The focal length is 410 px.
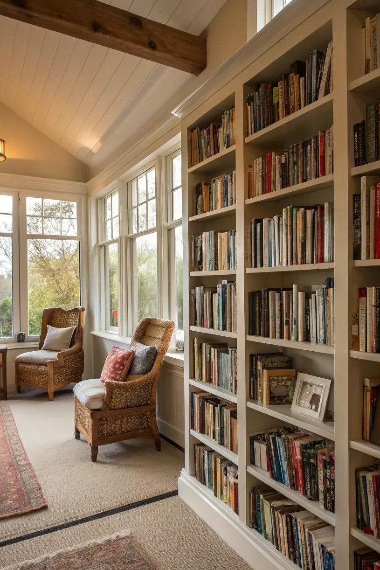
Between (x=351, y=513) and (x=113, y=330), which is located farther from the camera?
(x=113, y=330)

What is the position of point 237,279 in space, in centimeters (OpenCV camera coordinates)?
(24, -3, 207)

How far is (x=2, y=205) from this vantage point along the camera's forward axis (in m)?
5.41

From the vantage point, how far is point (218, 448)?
2229mm

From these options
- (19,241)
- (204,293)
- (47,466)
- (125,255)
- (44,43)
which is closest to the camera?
(204,293)

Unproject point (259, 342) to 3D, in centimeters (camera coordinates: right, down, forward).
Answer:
(33, 27, 196)

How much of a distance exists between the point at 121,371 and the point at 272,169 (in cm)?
202

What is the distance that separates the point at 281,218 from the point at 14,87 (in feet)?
14.3

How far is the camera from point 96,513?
94.1 inches

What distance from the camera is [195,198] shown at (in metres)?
2.54

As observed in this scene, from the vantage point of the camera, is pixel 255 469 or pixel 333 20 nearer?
pixel 333 20

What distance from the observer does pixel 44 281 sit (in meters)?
5.62

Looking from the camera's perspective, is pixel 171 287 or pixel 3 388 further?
pixel 3 388

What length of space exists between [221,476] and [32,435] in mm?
2156

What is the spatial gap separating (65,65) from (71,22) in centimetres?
150

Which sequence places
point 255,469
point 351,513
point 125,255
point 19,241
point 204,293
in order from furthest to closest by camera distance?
point 19,241, point 125,255, point 204,293, point 255,469, point 351,513

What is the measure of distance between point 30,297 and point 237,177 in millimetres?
4262

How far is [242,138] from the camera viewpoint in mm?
2012

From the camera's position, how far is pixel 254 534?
1.93 meters

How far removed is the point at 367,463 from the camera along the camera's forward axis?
1.47 metres

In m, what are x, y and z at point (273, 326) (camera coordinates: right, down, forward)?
(0.38, 0.19, 1.87)

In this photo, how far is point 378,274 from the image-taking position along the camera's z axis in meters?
1.51

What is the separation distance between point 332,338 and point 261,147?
40.4 inches
